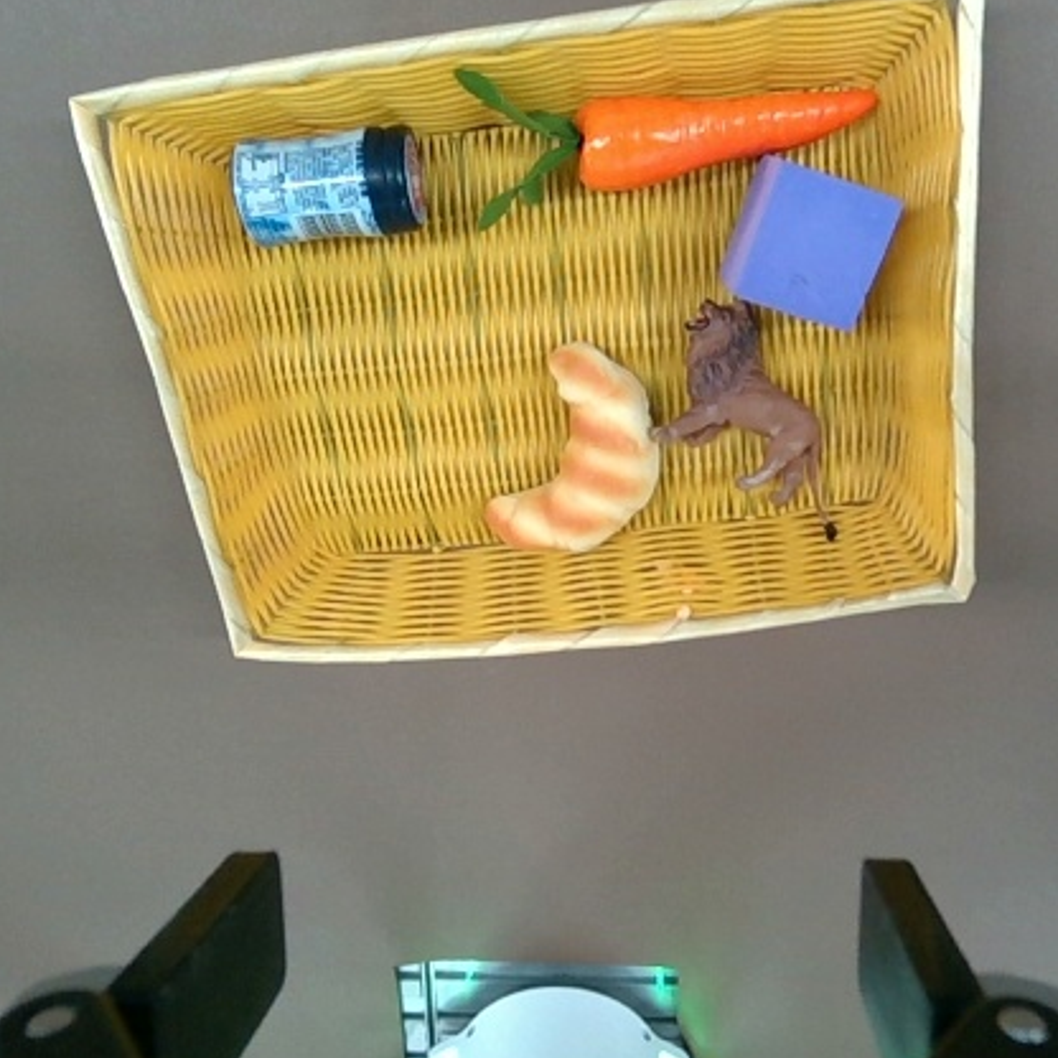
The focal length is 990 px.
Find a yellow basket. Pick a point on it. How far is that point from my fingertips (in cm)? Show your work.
Where the fingertips would meet: at (582, 881), depth ≈ 16.4 cm
Yellow basket: at (354, 385), depth ≈ 52.3 cm
Ahead = object depth − fingertip depth = 52.3 − 16.4 = 35.9 cm
Right of the fingertips ≈ -14.5 cm
Down from the fingertips ≈ -13.3 cm
Distance = √(ahead² + right² + down²) = √(35.9² + (-14.5)² + (-13.3)²) = 40.9 cm
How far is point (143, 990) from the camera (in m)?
0.113
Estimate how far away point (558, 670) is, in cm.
59.1
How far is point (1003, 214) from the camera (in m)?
0.494
